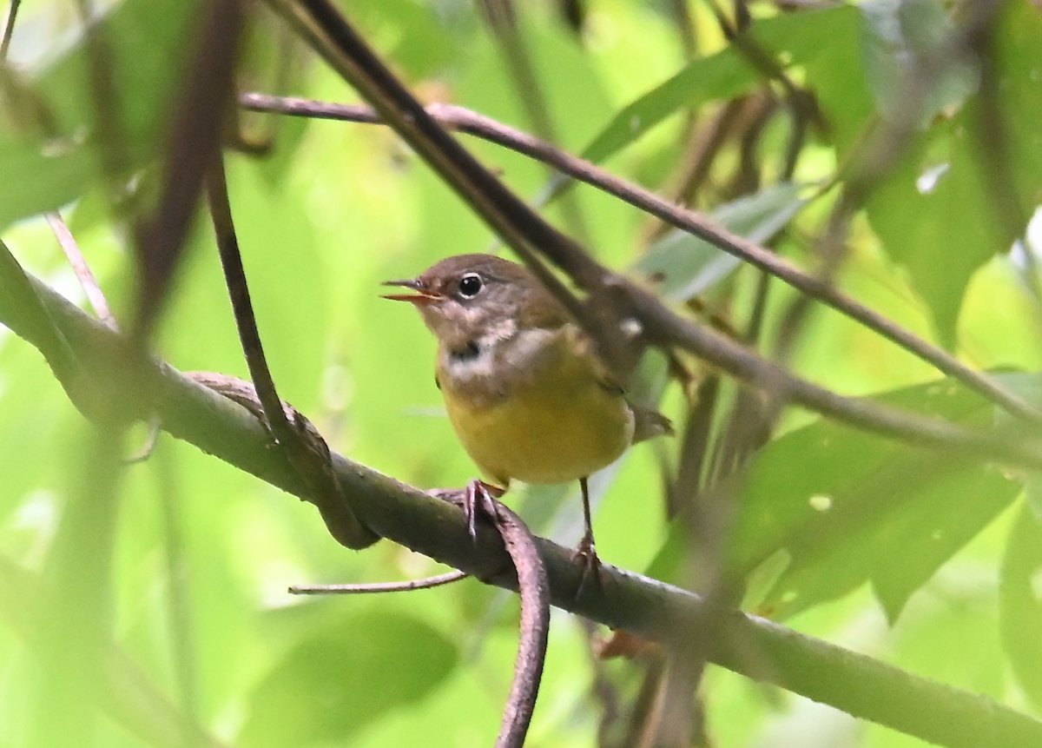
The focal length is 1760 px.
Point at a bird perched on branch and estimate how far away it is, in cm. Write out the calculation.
Pixel: (522, 380)
Endpoints: (438, 263), (597, 560)
Apparent size = √((597 − 438)² + (560 − 263)²) = 337 px
Physical size ≈ 8.3 cm
Depth = focal length × physical size ÷ apparent size = 1760 × 8.3 ÷ 337 = 43.3 cm
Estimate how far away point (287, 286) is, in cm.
39.9
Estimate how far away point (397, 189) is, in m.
0.592
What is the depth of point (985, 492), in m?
0.308
